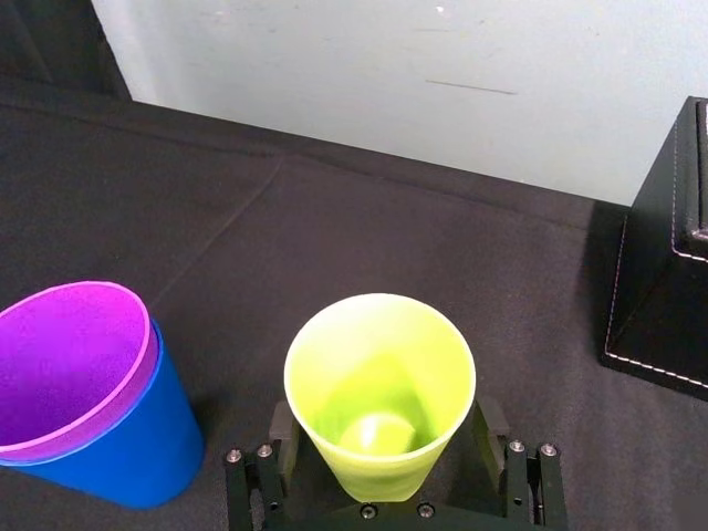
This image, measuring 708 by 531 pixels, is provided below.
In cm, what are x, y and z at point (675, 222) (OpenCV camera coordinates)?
(13.3, -2.1, 18.1)

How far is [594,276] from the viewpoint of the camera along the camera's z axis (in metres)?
0.278

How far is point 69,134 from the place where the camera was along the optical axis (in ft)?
1.438

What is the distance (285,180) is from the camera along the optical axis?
14.34 inches

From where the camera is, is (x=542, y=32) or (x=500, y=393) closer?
(x=500, y=393)

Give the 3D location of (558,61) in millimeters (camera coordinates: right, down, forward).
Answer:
(235, -249, 508)

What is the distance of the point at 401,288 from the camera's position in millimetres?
278

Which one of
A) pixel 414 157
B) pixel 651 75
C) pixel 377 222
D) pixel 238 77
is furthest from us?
pixel 238 77

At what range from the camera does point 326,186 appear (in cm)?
35.5

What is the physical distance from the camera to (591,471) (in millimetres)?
197

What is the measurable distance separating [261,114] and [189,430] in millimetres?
686

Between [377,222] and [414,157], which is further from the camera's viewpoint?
[414,157]

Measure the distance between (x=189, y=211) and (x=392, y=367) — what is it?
235 mm

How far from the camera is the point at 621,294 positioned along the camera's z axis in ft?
0.777

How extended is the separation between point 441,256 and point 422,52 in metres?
0.395

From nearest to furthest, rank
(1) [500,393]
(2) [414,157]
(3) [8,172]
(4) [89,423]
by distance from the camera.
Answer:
(4) [89,423] < (1) [500,393] < (3) [8,172] < (2) [414,157]

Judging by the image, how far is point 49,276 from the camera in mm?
300

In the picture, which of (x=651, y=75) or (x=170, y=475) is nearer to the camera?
(x=170, y=475)

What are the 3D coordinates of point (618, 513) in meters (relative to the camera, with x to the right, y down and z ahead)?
(0.112, 0.104, 0.185)

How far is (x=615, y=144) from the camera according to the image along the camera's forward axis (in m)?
0.541

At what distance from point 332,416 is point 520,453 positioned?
7.5 centimetres

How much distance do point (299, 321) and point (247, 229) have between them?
0.322 feet

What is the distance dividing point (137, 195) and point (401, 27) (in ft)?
1.324
